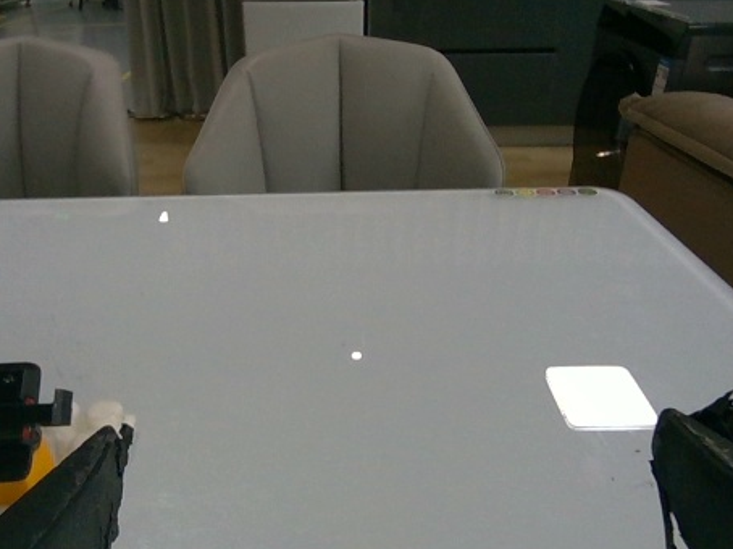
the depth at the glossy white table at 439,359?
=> 556 mm, roughly.
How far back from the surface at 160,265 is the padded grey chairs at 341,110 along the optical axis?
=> That's about 300 mm.
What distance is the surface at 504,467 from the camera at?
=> Maybe 448 mm.
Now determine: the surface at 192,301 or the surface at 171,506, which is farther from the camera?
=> The surface at 192,301.
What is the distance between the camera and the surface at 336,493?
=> Roughly 418 mm.
